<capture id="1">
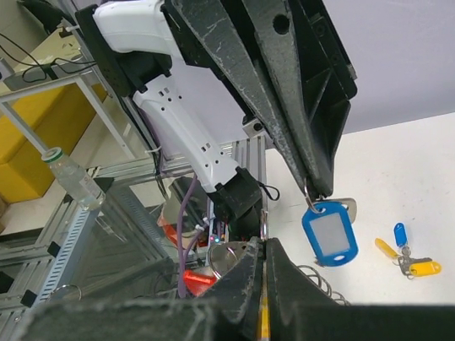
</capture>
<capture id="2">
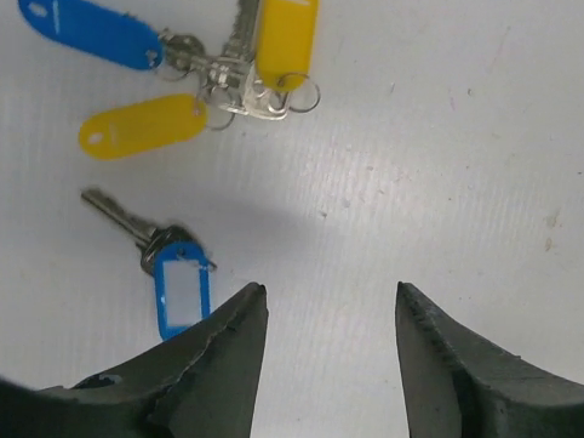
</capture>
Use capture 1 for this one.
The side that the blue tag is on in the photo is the right.
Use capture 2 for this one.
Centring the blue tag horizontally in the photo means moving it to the right.
